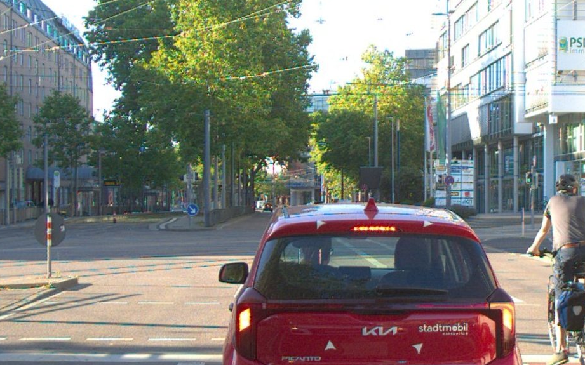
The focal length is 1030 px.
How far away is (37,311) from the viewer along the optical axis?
14.3m

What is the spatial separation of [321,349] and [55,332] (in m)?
7.57

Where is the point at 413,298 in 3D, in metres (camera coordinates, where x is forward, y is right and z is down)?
(5.08, 0.60, 0.55)

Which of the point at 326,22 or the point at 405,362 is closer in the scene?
the point at 405,362

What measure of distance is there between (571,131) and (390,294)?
221ft

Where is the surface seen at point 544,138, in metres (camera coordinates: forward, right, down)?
(74.51, 18.61, -3.10)

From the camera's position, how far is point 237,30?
2560 inches

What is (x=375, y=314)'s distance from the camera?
16.8ft

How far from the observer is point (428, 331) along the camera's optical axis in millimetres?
5040

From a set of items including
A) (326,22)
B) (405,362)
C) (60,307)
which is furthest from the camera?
(326,22)

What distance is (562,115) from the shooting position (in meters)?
72.1

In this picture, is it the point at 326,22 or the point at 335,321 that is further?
the point at 326,22

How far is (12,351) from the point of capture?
413 inches

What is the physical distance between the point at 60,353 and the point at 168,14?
72433 mm

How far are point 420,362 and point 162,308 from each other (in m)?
9.96

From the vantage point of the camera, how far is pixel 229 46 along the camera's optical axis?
61987mm

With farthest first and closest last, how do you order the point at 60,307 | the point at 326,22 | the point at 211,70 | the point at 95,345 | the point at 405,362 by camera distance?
the point at 211,70
the point at 326,22
the point at 60,307
the point at 95,345
the point at 405,362

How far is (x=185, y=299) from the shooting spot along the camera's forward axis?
1596 centimetres

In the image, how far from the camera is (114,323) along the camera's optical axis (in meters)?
12.9

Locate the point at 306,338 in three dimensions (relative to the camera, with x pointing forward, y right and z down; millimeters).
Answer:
(5051, 69, 728)

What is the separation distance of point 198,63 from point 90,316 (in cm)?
5092

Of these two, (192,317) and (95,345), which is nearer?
(95,345)

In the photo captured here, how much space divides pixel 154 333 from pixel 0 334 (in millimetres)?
1695
